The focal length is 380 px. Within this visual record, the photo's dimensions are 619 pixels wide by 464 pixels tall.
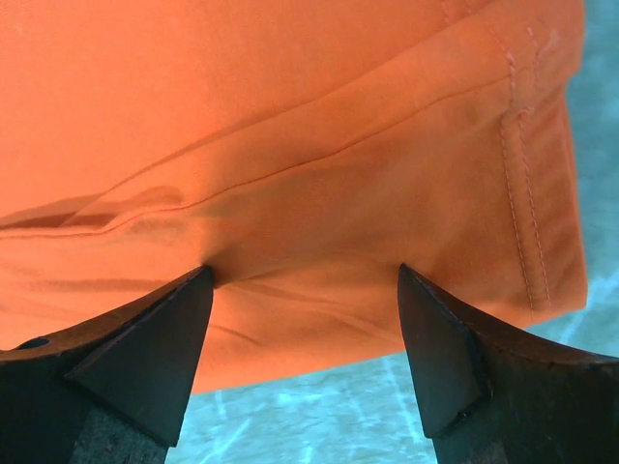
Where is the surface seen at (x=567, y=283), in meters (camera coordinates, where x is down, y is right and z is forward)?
(0.020, 0.094, 0.142)

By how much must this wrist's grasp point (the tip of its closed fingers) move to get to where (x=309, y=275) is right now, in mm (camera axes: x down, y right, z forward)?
(0, 2, 0)

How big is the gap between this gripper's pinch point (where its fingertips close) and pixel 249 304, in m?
0.028

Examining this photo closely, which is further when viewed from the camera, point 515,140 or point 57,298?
point 57,298

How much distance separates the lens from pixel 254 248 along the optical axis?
14.2cm

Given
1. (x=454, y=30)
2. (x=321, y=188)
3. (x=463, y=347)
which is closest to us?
(x=463, y=347)

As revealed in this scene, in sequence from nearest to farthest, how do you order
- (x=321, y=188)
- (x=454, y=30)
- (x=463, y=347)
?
(x=463, y=347)
(x=454, y=30)
(x=321, y=188)

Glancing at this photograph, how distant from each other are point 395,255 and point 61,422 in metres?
0.110

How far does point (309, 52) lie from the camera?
113mm

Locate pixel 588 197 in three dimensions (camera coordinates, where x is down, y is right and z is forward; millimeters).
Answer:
(-11, 93, 130)

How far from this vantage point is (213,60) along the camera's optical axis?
115 mm

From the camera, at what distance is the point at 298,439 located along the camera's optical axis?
213 mm

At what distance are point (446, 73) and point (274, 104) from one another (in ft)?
0.174

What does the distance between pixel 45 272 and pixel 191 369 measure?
82 millimetres

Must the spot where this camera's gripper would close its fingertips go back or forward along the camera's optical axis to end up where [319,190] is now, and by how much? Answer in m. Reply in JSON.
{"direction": "back", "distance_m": 0.018}

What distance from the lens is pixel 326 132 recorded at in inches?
4.88

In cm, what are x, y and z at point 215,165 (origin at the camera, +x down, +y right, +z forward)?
(-2.2, -3.5, 13.0)

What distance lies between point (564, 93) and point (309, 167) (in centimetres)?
8.1

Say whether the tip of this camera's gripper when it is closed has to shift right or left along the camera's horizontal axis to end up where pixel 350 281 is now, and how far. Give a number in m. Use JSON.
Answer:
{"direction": "right", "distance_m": 0.018}

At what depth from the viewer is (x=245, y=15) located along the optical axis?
10.9 centimetres

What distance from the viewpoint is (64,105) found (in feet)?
0.405

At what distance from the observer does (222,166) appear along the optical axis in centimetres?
13.0

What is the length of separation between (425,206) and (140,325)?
9.6cm

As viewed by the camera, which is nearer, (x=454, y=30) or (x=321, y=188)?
(x=454, y=30)

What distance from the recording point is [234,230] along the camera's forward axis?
140 mm

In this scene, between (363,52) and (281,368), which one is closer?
(363,52)

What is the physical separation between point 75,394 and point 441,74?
0.118m
